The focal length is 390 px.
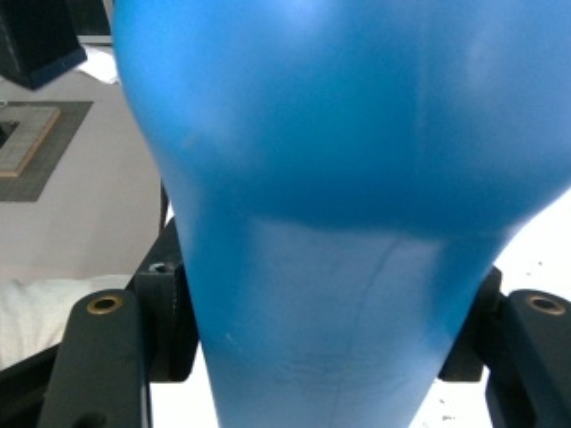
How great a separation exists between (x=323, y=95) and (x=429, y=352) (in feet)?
0.17

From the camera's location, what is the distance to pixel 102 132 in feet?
4.85

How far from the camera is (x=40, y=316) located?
0.38m

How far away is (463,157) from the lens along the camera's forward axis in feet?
0.13

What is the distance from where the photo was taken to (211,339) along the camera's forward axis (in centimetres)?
7.2

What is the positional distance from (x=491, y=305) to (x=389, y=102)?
5.8 centimetres

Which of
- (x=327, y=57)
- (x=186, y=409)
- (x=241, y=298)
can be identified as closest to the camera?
(x=327, y=57)

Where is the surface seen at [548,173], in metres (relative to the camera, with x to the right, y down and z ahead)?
(0.027, -0.004, 0.042)

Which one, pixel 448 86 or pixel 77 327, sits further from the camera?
pixel 77 327

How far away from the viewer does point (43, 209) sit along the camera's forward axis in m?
1.20

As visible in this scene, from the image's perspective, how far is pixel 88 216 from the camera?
1185 millimetres

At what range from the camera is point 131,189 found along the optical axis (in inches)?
49.92

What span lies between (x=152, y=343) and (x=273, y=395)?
2.5 centimetres

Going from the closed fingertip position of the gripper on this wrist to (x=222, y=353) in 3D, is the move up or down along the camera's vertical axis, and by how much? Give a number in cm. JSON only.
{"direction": "down", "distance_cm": 2.0}

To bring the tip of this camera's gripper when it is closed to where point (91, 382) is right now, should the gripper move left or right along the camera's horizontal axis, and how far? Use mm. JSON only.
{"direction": "left", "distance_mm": 28}

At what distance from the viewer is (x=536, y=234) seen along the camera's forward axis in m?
0.33

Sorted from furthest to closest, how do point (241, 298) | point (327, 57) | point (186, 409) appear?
point (186, 409) > point (241, 298) > point (327, 57)

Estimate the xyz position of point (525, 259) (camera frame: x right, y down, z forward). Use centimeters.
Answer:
(18.4, 3.5, 30.7)

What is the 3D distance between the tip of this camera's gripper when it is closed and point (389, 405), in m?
0.05

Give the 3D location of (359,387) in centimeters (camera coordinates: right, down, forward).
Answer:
(1.3, 3.2, 7.1)

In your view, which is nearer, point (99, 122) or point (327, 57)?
point (327, 57)

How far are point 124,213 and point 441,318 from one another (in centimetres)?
125.7

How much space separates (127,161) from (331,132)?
1458 mm

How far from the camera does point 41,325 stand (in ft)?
1.24

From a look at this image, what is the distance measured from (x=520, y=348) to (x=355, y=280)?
0.04 meters

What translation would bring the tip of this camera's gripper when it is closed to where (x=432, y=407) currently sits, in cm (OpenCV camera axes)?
(8.4, 10.8, 12.0)

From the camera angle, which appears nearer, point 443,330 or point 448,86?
point 448,86
